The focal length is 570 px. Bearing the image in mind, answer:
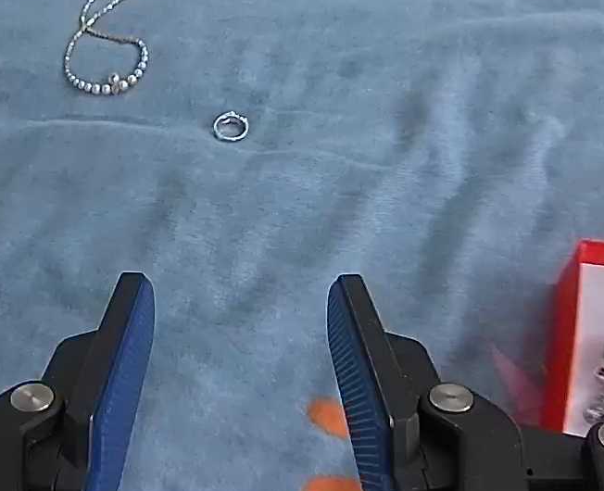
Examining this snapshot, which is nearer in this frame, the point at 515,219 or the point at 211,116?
the point at 515,219

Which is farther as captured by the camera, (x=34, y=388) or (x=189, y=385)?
(x=189, y=385)

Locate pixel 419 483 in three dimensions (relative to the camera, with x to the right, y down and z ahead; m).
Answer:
(0.017, 0.033, 0.074)

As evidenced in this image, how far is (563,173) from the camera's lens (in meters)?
0.271

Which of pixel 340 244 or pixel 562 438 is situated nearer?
pixel 562 438

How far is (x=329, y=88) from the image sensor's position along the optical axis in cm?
31.2

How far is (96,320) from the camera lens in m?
0.244

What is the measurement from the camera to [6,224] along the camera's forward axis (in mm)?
272

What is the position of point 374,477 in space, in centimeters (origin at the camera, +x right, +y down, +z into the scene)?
(1.1, 3.5, 8.0)

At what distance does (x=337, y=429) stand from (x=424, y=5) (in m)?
0.272

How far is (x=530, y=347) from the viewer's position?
22.8 cm

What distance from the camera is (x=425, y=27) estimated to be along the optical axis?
336 mm

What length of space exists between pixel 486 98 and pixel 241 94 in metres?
0.139

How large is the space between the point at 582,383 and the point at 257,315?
142mm

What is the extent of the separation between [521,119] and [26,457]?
289 millimetres

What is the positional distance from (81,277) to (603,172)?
26.6 centimetres

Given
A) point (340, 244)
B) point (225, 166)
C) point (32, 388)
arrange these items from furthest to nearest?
point (225, 166), point (340, 244), point (32, 388)

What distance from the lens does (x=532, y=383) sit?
22.0cm

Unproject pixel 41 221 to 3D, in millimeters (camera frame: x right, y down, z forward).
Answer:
(-132, -9, 271)

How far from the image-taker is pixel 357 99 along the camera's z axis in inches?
12.03

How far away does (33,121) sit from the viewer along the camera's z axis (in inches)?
12.22

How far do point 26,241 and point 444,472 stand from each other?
0.250m

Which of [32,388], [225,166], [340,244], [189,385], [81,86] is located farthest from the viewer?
[81,86]
